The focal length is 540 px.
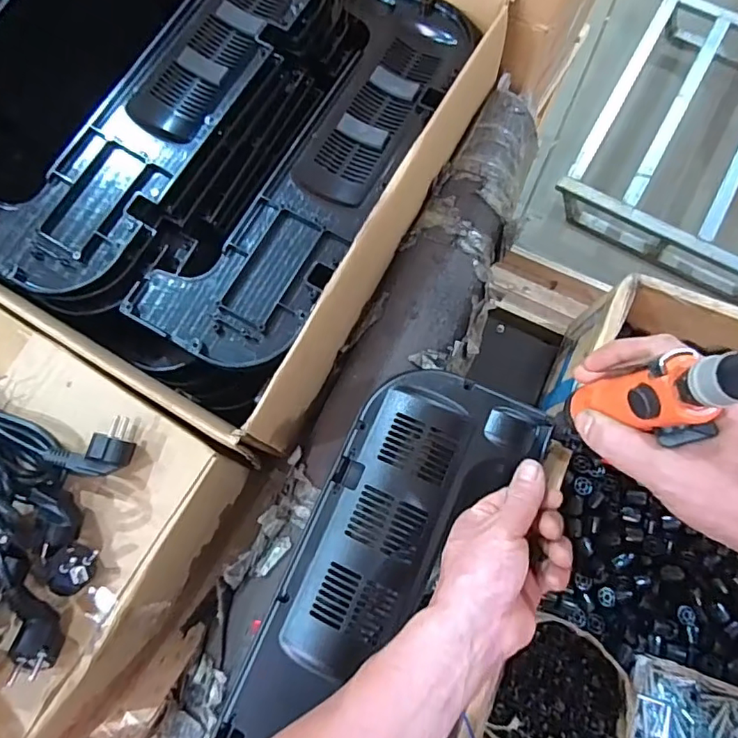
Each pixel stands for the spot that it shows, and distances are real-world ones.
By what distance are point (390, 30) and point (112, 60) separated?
0.367 metres

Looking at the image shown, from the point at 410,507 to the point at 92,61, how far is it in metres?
0.663

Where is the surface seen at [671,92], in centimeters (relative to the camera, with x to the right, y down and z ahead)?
(92.6, -84.7, 165.0)

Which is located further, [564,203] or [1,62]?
[564,203]

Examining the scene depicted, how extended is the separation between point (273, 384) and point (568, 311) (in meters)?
0.522

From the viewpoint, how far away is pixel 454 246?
1.948ft

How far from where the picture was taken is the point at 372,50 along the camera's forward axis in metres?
0.599

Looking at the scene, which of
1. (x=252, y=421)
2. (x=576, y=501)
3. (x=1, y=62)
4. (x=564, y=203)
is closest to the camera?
(x=252, y=421)

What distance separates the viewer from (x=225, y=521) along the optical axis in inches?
23.67

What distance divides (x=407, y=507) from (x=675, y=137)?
1.541 metres

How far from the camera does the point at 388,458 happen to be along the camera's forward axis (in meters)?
0.486

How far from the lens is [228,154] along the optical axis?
0.561 metres

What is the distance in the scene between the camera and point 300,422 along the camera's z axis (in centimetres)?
56.8

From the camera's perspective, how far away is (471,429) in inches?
19.27

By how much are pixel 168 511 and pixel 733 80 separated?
2009mm

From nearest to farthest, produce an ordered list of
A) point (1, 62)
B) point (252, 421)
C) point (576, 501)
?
point (252, 421)
point (1, 62)
point (576, 501)

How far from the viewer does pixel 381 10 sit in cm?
61.9

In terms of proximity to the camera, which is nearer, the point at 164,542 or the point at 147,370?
the point at 164,542

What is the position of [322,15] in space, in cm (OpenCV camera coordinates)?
(-5.3, -40.1, 59.9)

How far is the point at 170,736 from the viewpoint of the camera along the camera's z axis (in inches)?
19.44

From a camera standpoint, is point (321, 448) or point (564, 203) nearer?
point (321, 448)

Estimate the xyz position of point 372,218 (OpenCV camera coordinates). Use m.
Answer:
(0.003, -0.142, 0.503)

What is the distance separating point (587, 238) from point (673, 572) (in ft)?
3.560
